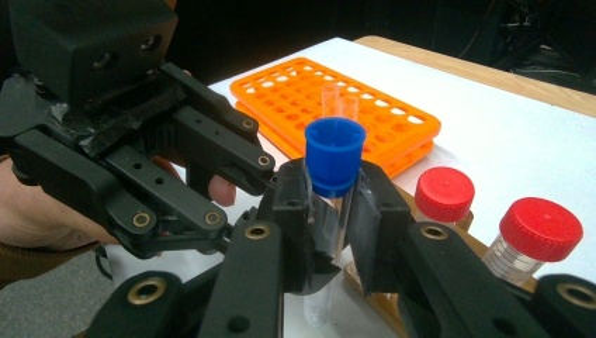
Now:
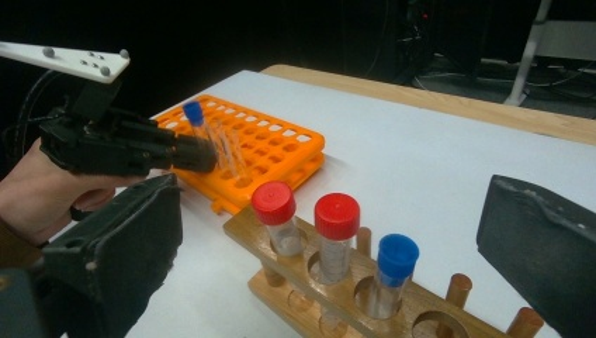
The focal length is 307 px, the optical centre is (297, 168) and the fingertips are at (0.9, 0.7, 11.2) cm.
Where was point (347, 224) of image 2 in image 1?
[564, 244]
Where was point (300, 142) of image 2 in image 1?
[412, 124]
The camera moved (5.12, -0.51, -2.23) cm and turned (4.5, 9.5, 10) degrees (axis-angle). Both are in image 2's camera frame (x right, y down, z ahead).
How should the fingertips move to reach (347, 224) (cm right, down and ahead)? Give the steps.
Same point in image 1: (564, 244)
Lens distortion: small
Corrected for the turn = (564, 244) rotated by (-4.5, -9.5, -10) degrees = (498, 220)
Disparity in x = 498 - 347 = 151 px
Pixels from centre = 498 - 297 = 201 px
Depth = (focal length × move right - pixels from centre × move ahead) / disparity = (307 × 5.12 - 201 × (-2.23)) / 151 = (1571.84 - (-448.23)) / 151 = 2020.07 / 151 = 13.4 cm
Right of the camera = (x - centre x) × depth / focal length = (347 - 297) × 13.4 / 307 = 2.2 cm
Down from the camera = (y - centre y) × depth / focal length = (224 - 168) × 13.4 / 307 = 2.4 cm
Offset = (right, down, depth) - fingertips = (2.2, 2.4, 13.4) - (0.9, 0.7, 11.2) = (1.3, 1.7, 2.2) cm
Would closing now pinch that exact spot? no
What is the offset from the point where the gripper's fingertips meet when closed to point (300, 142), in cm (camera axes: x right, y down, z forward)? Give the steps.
Same point in image 1: (412, 124)
Lens distortion: small
Corrected for the turn = (412, 124) rotated by (-4.5, -9.5, -10) degrees = (350, 136)
Disparity in x = 350 - 300 = 50 px
Pixels from centre = 350 - 297 = 53 px
Depth = (focal length × move right - pixels from centre × move ahead) / disparity = (307 × 5.12 - 53 × (-2.23)) / 50 = (1571.84 - (-118.19)) / 50 = 1690.03 / 50 = 33.8 cm
Right of the camera = (x - centre x) × depth / focal length = (300 - 297) × 33.8 / 307 = 0.3 cm
Down from the camera = (y - centre y) × depth / focal length = (142 - 168) × 33.8 / 307 = -2.9 cm
Offset = (right, down, depth) - fingertips = (0.3, -2.9, 33.8) - (0.9, 0.7, 11.2) = (-0.6, -3.6, 22.6) cm
Would closing now pinch that exact spot? no
